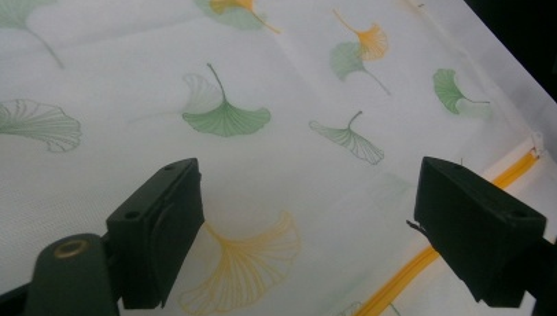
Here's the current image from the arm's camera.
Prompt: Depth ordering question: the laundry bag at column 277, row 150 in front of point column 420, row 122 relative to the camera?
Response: Yes.

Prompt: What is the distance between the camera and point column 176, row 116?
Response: ~17.7 cm.

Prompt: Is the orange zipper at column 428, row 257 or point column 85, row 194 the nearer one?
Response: Point column 85, row 194.

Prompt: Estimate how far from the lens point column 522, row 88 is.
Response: ~34.0 cm.

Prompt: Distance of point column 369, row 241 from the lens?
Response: ~19.2 cm.

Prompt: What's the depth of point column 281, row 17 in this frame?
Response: ~24.4 cm.

